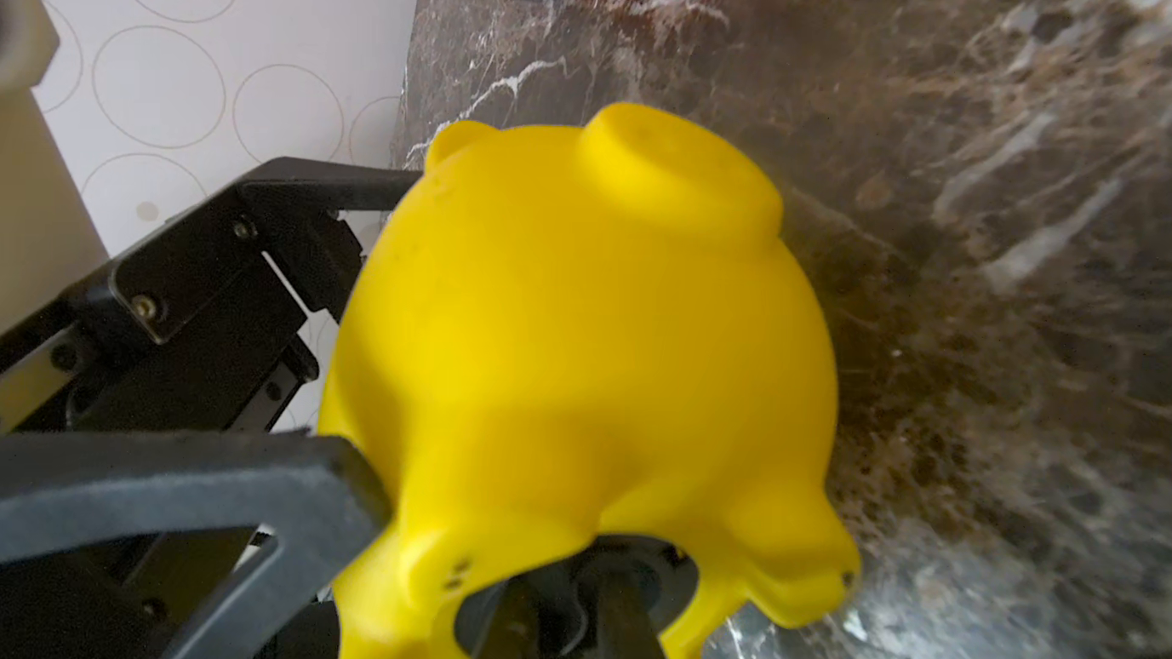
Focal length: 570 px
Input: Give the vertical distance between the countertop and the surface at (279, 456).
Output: 11.1 cm
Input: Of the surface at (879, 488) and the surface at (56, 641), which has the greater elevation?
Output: the surface at (56, 641)
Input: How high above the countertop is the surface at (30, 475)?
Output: 14.0 cm
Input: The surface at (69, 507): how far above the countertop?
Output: 13.5 cm
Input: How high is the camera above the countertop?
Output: 11.8 cm
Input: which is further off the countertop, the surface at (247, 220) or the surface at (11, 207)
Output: the surface at (11, 207)
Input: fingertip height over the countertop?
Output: 6.5 cm
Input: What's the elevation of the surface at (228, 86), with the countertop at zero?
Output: 15.2 cm
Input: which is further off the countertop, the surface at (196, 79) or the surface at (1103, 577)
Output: the surface at (196, 79)
